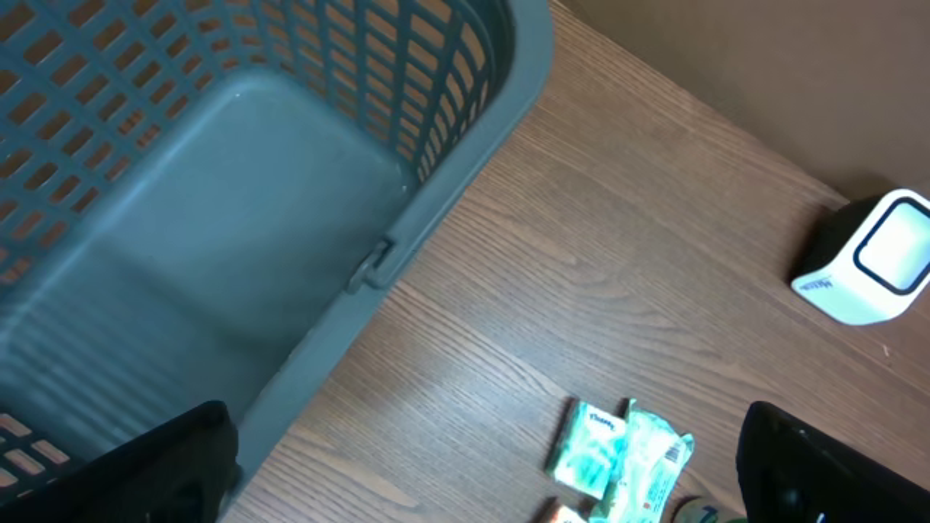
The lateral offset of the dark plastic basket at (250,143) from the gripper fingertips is 204 millimetres left.
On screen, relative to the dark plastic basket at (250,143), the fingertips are lower.
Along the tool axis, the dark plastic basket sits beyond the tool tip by 376 millimetres.
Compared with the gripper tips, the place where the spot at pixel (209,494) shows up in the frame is lower.
